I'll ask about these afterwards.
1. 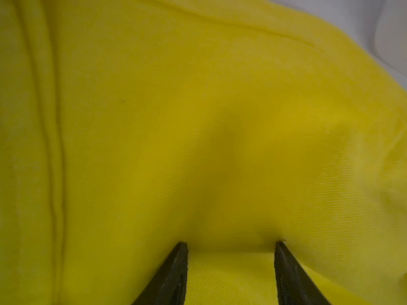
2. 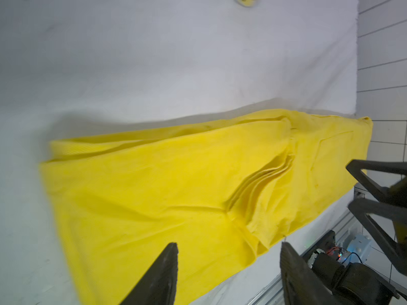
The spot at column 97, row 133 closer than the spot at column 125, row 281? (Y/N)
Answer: Y
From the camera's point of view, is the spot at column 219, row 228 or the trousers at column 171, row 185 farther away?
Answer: The spot at column 219, row 228
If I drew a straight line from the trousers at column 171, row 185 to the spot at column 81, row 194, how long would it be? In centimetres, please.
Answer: 9.0 cm
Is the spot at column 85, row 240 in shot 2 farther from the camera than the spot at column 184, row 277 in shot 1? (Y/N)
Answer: Y
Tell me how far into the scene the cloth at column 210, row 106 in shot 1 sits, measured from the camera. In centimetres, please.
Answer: 8.9 cm
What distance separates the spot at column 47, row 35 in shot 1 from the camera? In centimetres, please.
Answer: 8.0 cm
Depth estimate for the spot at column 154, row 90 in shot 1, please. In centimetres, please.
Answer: 8.9 cm
